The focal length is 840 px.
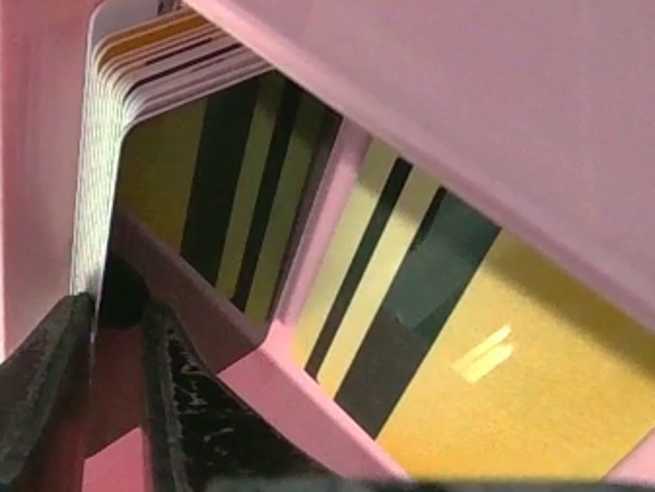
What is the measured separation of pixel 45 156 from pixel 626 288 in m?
0.086

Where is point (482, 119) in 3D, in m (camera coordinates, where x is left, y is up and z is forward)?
(-0.013, 0.011, 0.075)

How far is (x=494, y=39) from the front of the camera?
85mm

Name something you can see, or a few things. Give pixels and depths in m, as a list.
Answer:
- pink tray (535,35): 0.087 m

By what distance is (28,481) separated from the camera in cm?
7.0

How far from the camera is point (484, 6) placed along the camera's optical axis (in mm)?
89

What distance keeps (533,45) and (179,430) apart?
52 millimetres

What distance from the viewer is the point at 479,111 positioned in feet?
0.248

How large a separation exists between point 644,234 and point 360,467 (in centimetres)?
13.8

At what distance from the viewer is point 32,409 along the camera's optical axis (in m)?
0.088

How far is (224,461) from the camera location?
78 mm

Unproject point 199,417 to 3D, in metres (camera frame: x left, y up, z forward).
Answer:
(0.014, -0.018, 0.090)

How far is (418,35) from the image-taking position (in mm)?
82

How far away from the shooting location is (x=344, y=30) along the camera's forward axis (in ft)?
0.259

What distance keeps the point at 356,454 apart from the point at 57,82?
119 mm
